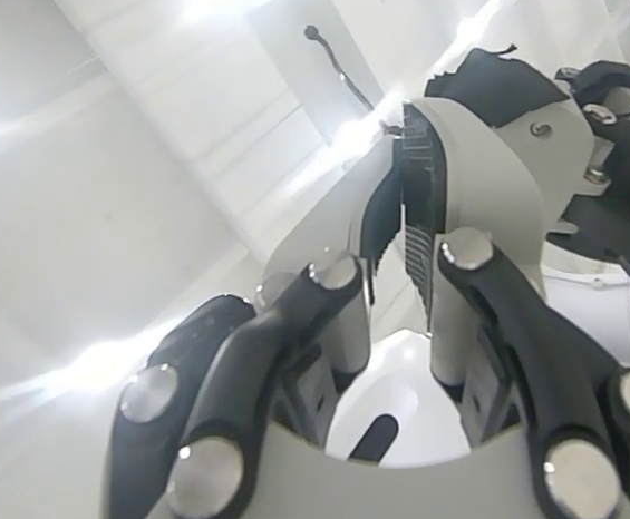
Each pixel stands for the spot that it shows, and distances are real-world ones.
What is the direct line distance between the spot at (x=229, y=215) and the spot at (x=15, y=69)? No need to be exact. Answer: Just about 1.3 m.
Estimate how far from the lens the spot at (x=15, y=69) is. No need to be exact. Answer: It's about 2.6 m away.
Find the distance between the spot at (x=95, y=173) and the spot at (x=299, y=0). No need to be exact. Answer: Just about 1.7 m.
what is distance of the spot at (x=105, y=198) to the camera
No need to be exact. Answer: 2.9 m from the camera.
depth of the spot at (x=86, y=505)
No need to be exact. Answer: 3.1 m from the camera.
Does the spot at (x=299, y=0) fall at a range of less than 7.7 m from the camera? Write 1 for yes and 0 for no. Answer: 1
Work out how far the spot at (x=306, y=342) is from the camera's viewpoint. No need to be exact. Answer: Close to 0.1 m.
